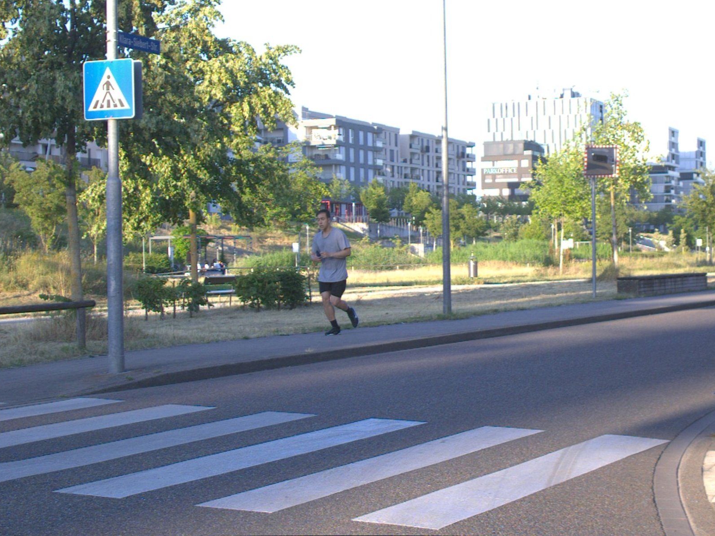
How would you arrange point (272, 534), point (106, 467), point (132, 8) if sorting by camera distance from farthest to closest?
point (132, 8), point (106, 467), point (272, 534)

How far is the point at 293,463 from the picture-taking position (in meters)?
10.3

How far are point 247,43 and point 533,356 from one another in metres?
14.9

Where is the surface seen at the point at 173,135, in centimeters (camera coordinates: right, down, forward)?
(-236, -169, 1959)

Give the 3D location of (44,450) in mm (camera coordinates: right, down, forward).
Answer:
(-2223, 1292, 10867)

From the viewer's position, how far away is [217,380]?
15.9 m

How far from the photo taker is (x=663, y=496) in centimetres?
917

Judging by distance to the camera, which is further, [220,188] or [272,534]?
[220,188]

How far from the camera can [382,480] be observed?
9583 millimetres

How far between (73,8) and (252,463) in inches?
394

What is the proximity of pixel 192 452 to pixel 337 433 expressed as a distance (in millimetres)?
1518

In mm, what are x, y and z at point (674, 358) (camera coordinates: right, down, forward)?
(3931, 1120, 19030)

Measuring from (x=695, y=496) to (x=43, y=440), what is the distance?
4893 millimetres

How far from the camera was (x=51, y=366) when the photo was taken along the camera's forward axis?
655 inches

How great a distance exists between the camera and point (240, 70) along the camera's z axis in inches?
1215

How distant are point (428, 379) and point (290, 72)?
17.2 meters

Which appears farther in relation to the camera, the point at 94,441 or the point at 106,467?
the point at 94,441

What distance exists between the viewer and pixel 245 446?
11.1 metres

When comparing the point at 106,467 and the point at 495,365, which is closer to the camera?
the point at 106,467

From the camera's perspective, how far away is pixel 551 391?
49.6ft

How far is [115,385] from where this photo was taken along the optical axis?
48.6 ft

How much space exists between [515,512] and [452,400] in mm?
5553

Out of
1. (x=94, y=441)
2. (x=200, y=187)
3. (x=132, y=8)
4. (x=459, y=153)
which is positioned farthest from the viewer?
(x=200, y=187)
